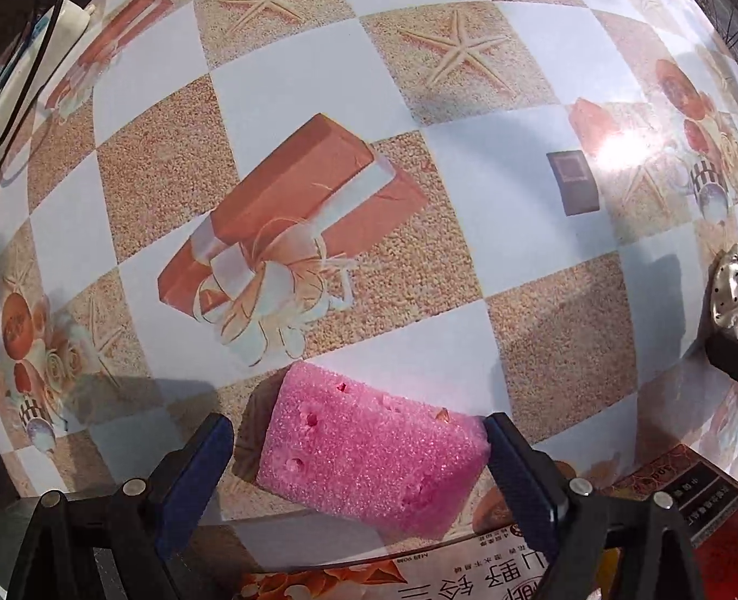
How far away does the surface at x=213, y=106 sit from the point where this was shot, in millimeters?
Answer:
106 millimeters
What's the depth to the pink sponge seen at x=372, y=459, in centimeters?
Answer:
9.5 centimeters
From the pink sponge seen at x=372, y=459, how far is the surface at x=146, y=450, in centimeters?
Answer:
10.8 centimeters
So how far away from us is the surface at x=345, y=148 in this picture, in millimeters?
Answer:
107 millimeters
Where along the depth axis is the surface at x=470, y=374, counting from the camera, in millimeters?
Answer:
112 millimeters
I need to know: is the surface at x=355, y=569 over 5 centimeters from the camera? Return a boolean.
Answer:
true
